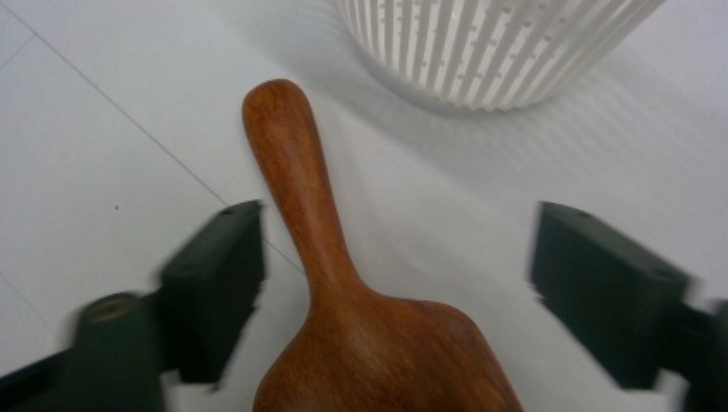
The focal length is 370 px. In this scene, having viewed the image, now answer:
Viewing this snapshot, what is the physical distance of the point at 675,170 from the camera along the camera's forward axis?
156mm

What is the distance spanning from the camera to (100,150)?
181mm

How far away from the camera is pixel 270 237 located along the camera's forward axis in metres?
0.17

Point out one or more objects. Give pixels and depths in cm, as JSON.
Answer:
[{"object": "white basket", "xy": [498, 47], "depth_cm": 11.7}, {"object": "wooden spoon", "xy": [344, 290], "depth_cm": 12.8}]

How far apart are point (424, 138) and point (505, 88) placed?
0.135 ft

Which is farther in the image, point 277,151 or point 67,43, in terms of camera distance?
point 67,43

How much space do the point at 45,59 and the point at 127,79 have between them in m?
0.05

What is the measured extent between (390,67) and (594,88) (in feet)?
0.30

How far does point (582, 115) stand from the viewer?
0.16m

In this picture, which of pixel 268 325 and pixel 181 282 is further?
pixel 268 325

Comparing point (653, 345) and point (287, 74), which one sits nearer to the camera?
point (653, 345)

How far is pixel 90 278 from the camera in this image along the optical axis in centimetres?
16.9

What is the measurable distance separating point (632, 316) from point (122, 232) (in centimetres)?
19.2

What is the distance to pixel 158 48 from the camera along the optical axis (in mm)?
189

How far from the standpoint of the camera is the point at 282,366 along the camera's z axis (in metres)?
0.12

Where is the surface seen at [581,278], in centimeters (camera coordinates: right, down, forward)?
(4.6, 1.6, 7.9)

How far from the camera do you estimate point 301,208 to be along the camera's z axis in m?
0.14

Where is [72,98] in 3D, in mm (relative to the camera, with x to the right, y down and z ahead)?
(-147, -54, 187)
